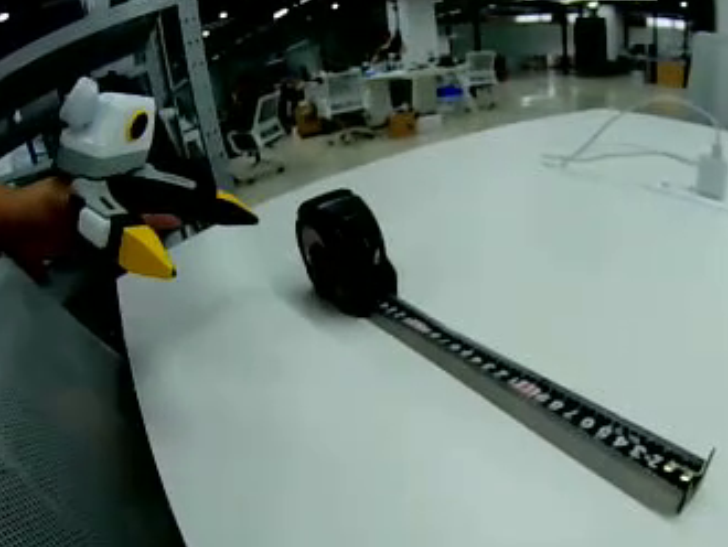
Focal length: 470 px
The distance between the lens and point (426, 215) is 19 inches.
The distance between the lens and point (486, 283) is 13 inches.
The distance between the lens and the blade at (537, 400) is 9 inches.
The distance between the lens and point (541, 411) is 8 inches.
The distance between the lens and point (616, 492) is 6 inches.
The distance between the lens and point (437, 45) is 199 inches.
